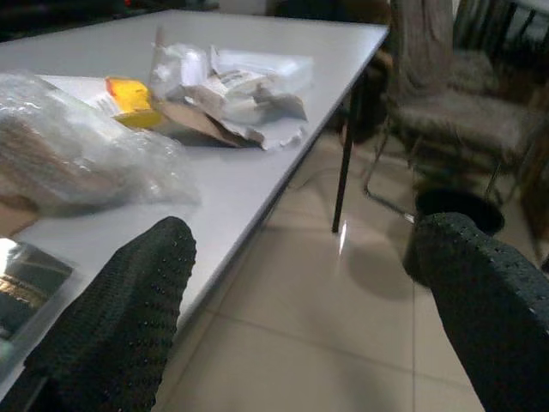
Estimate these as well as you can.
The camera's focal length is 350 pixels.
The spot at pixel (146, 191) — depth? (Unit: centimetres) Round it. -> It's 25 centimetres away.
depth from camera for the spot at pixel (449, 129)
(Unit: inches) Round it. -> Roughly 43 inches.
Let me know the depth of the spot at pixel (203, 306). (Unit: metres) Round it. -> 0.21 metres.
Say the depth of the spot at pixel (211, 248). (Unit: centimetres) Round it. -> The spot at pixel (211, 248) sits about 23 centimetres away.
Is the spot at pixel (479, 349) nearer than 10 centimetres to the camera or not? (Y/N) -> Y
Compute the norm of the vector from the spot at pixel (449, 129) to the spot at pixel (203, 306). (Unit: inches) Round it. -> About 43 inches apart.
